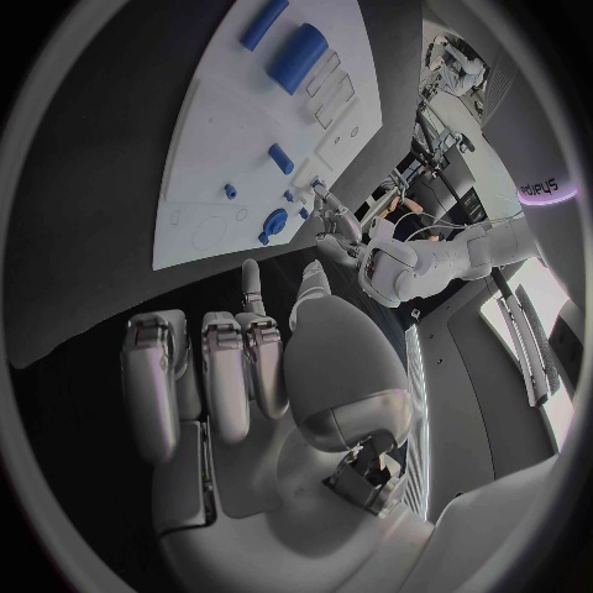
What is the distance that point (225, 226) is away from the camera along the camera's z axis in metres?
0.261

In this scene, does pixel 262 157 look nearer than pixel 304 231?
Yes

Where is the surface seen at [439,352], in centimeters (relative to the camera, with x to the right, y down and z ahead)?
(215.8, 66.6, 182.7)

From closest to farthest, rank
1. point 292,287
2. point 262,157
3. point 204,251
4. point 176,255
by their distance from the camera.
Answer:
point 262,157
point 176,255
point 204,251
point 292,287

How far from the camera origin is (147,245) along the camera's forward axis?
0.558 feet

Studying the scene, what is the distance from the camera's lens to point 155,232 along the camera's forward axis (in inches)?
6.49

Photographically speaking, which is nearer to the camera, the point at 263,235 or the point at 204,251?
the point at 204,251

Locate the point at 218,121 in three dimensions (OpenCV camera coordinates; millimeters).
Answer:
(-70, -132, 115)

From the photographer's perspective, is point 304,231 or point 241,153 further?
point 304,231

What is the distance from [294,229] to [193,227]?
306mm

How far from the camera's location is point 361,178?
19.44 inches

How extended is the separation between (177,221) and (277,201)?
19.1 centimetres

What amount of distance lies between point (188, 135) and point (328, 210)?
28.5 cm

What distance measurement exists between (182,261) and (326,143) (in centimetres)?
30.0

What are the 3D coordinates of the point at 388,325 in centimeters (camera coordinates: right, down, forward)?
(146.1, 35.7, 226.6)

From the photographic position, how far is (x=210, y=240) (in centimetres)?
25.9

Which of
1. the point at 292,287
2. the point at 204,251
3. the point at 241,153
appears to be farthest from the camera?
the point at 292,287

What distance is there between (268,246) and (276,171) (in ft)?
0.748

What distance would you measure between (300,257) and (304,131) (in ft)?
3.274

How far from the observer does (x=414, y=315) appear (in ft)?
8.674

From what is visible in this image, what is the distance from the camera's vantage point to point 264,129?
155mm

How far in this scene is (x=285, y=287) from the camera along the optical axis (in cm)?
98.0

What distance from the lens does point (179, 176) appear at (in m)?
0.128
